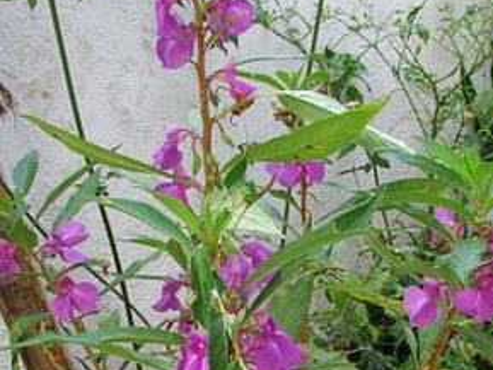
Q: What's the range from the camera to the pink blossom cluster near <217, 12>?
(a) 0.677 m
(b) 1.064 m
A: b
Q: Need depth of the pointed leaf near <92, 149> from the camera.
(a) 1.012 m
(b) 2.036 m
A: a
